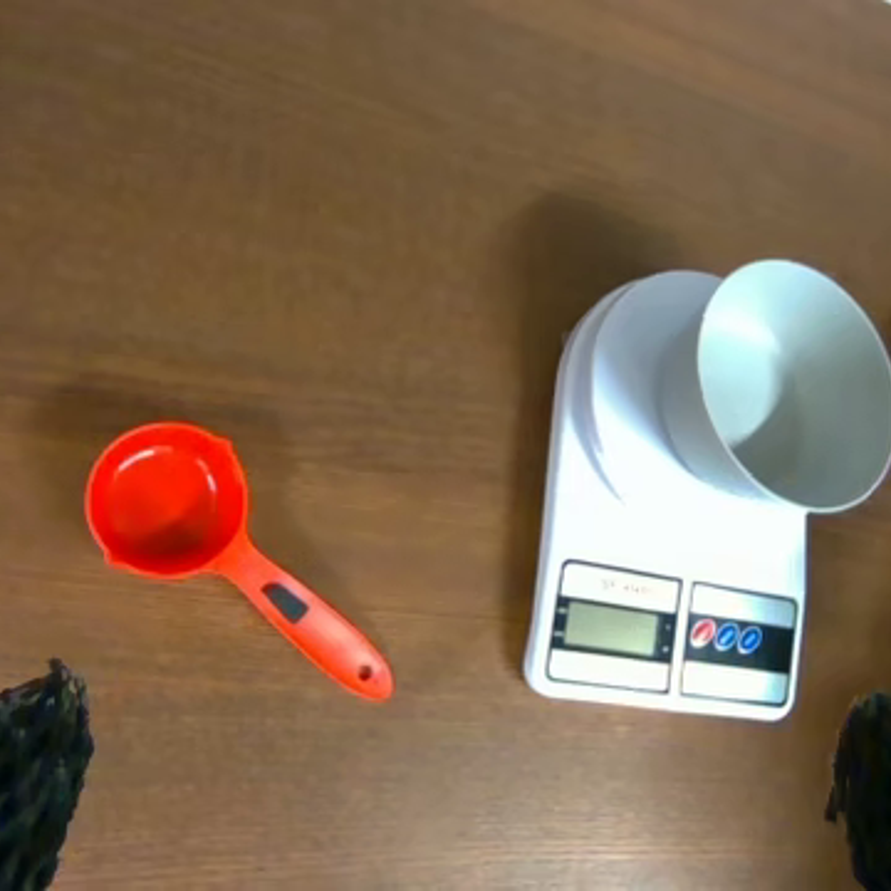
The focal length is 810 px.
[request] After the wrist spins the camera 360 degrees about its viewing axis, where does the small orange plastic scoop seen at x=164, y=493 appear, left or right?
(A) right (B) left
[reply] (B) left
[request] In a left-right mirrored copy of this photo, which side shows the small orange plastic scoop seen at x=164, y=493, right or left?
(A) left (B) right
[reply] (B) right
